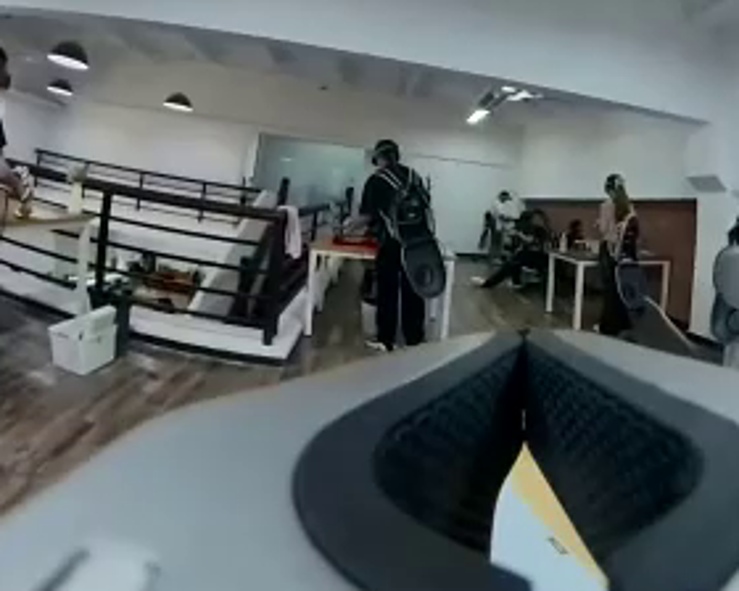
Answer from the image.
The camera is separated from the surface at <328, 98> by 6.08 m.
Between the surface at <373, 299> and the surface at <315, 114>, the nearer to the camera turns out to be the surface at <373, 299>.
The z-distance from the camera to the surface at <365, 46> is 2.47 m.
The extra depth of the surface at <698, 204> over the surface at <515, 69> is 0.45 m.
In this image, the depth of the surface at <492, 64> is roughly 2.46 m.
Measured in 3D, the distance from the surface at <492, 64> to the surface at <365, 46> is 0.94 m.
In the real scene, the surface at <328, 98> and the surface at <373, 299> are separated by 3.99 m, point to point.
